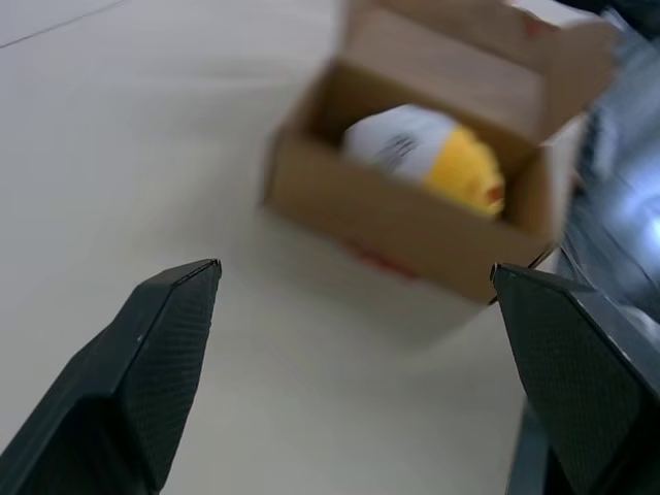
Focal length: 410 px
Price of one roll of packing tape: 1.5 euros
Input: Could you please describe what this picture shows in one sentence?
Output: A blurry view between two dark gripper fingers shows an open cardboard box on a pale surface, with a rounded white and yellow object inside it.
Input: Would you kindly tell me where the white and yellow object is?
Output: It is inside the open cardboard box.
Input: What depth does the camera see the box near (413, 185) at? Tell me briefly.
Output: Roughly 19.8 cm.
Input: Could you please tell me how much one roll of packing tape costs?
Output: 1.5 euros
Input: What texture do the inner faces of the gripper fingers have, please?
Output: A fine, ridged texture
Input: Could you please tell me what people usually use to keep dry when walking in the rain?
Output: An umbrella or raincoat
